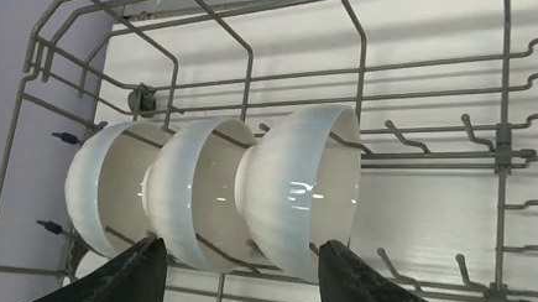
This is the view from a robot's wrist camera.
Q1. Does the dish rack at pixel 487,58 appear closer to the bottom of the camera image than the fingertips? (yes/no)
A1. No.

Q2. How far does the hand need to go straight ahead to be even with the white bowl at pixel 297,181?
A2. 10 cm.

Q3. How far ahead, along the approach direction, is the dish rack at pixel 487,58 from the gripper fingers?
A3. 23 cm.

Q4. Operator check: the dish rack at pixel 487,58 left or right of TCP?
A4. Right.

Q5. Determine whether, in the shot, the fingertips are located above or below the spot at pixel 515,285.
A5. Above.

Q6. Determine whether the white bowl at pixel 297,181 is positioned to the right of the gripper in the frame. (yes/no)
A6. Yes.

